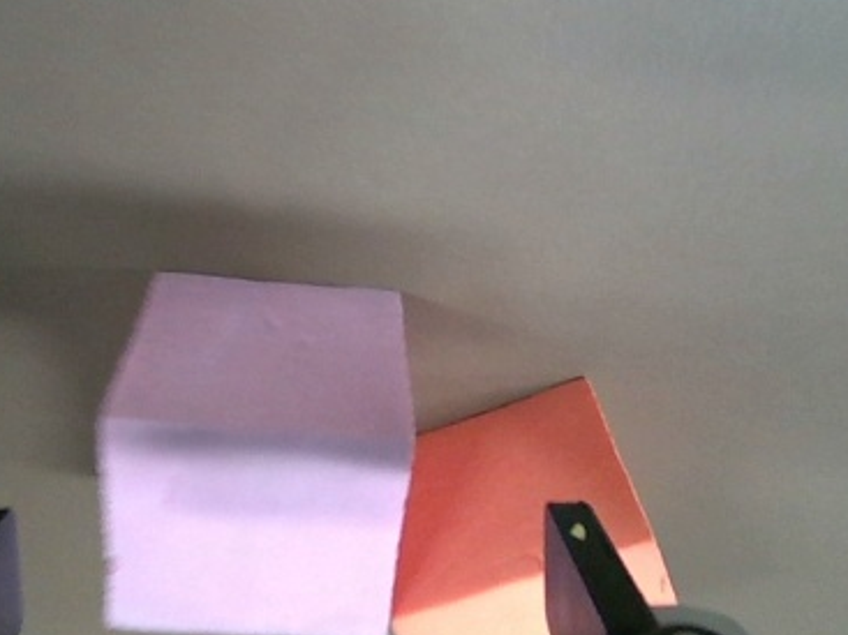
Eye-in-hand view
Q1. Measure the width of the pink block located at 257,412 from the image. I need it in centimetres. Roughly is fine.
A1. 6

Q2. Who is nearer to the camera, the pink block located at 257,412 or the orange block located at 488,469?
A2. pink block

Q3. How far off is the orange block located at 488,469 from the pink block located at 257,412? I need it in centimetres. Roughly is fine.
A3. 7

